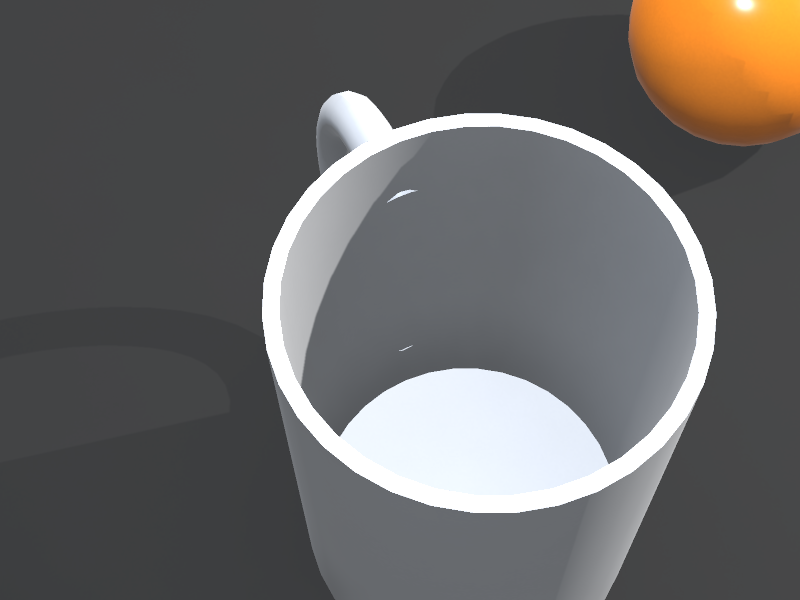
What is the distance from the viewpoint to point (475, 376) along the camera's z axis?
0.335 m

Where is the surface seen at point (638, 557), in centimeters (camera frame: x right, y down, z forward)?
(5.7, 6.2, 31.6)

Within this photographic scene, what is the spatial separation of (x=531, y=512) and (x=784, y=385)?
0.149 m

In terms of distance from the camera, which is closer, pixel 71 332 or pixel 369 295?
pixel 369 295

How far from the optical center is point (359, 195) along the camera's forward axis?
0.250 m

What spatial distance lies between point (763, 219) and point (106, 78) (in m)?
0.192

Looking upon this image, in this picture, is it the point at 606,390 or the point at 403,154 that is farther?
the point at 606,390

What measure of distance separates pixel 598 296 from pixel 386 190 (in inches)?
2.15

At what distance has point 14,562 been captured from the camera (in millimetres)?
318

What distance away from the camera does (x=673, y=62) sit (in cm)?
33.8

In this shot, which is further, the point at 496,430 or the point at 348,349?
the point at 496,430

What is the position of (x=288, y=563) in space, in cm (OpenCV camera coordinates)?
(-2.7, 6.3, 31.7)

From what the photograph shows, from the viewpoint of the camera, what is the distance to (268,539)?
0.319 meters

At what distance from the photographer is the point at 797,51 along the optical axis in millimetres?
327

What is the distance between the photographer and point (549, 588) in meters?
0.254

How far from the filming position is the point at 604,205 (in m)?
0.252

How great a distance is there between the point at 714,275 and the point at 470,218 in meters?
0.106

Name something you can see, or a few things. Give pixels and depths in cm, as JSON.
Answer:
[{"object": "mug", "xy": [480, 354], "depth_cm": 32.9}]
